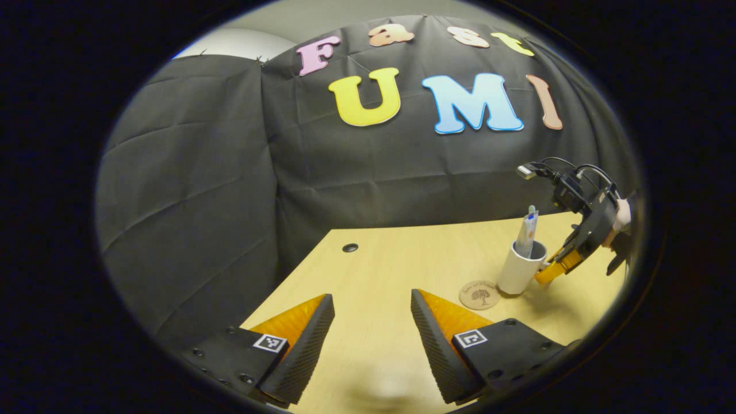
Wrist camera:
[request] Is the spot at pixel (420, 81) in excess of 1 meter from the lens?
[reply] no
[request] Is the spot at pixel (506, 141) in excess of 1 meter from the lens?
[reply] no
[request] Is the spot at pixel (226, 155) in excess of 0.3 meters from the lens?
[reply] yes
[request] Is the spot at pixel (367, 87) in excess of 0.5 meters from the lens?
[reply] yes
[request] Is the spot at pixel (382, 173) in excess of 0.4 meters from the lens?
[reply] yes
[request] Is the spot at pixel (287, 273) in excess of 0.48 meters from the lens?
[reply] yes
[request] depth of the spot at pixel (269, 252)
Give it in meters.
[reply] 0.912 meters
